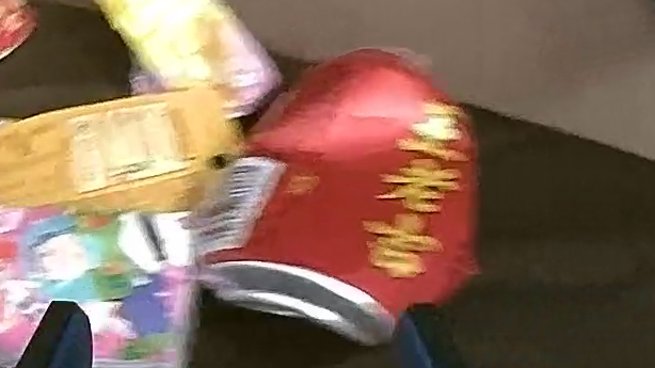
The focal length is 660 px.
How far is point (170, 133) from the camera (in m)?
0.27
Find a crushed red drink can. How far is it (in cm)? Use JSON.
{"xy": [341, 220], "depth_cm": 18.6}
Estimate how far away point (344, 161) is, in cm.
20.4
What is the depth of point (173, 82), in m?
0.28
